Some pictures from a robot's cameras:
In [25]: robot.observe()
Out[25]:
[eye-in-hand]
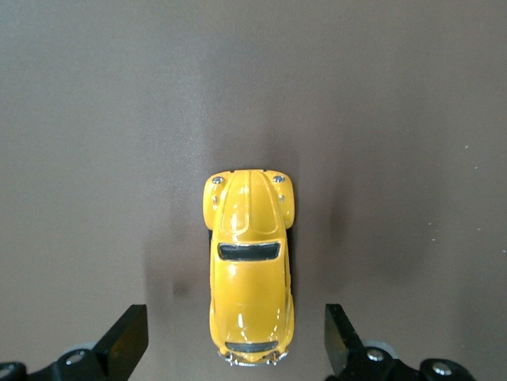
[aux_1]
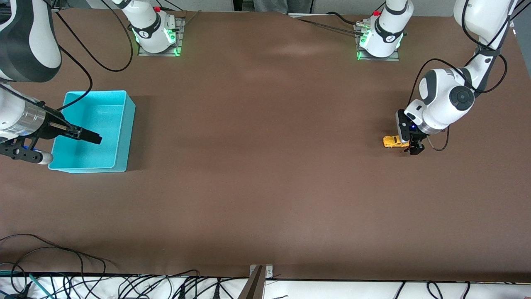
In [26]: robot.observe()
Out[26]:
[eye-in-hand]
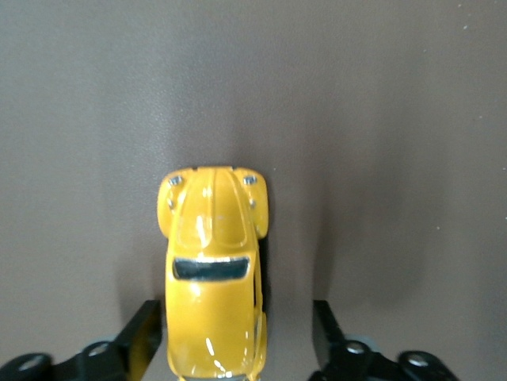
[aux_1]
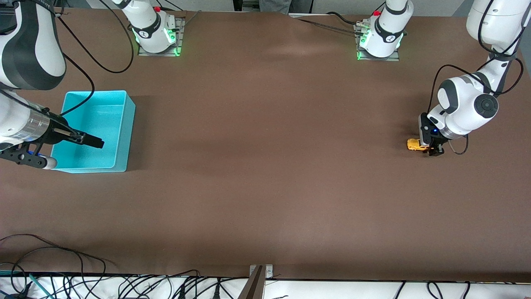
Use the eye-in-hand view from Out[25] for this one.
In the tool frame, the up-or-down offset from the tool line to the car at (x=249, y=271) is 1.1 inches up.
